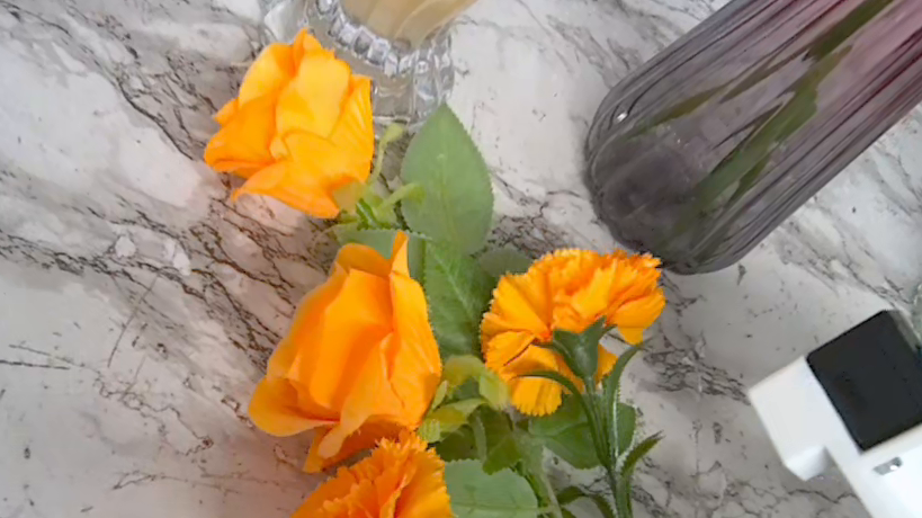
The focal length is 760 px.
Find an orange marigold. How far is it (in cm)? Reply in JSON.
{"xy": [578, 289], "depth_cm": 26.0}
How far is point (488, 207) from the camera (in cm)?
31.2
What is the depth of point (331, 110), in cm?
26.7
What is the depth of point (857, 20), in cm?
27.7
